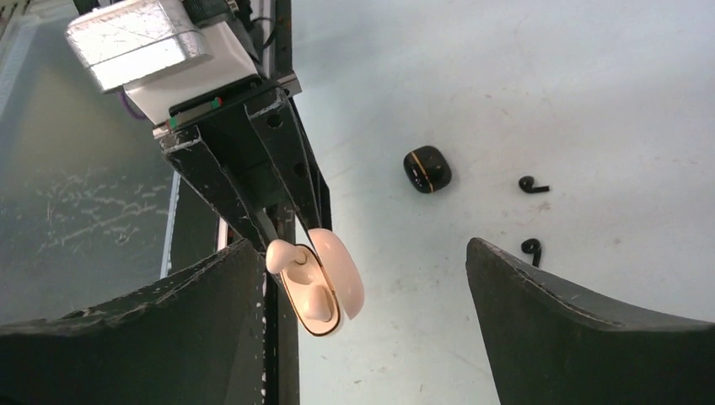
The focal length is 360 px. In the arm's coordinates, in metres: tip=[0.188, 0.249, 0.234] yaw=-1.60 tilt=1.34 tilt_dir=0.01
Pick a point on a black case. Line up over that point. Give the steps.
Black case: pixel (427, 169)
Going straight down, the gripper lands at: (399, 324)
Error right in the picture ≈ 0.039 m
Error up in the picture ≈ 0.153 m
Picture right, in the arm's axes = (cos(yaw), sin(yaw)) = (cos(-1.60), sin(-1.60)) = (-0.029, -1.000)
Picture up, in the arm's axes = (-sin(yaw), cos(yaw)) = (1.000, -0.029)
Move = error right × picture right + error up × picture up = 0.039 × (-0.029, -1.000) + 0.153 × (1.000, -0.029) = (0.152, -0.043) m
Target = tip + move = (0.188, 0.249) + (0.152, -0.043) = (0.340, 0.206) m
Distance to move = √(0.152² + (-0.043)²) = 0.158 m
Already lined up (within 0.02 m)? 0.158 ≥ 0.02, so no
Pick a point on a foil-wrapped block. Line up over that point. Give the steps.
Foil-wrapped block: pixel (139, 42)
Going straight down, the gripper lands at: (399, 324)
Error right in the picture ≈ -0.068 m
Error up in the picture ≈ 0.059 m
Picture right, in the arm's axes = (cos(yaw), sin(yaw)) = (cos(-1.60), sin(-1.60)) = (-0.029, -1.000)
Picture up, in the arm's axes = (-sin(yaw), cos(yaw)) = (1.000, -0.029)
Move = error right × picture right + error up × picture up = -0.068 × (-0.029, -1.000) + 0.059 × (1.000, -0.029) = (0.061, 0.066) m
Target = tip + move = (0.188, 0.249) + (0.061, 0.066) = (0.249, 0.315) m
Distance to move = √(0.061² + 0.066²) = 0.090 m
Already lined up (within 0.02 m)? 0.090 ≥ 0.02, so no
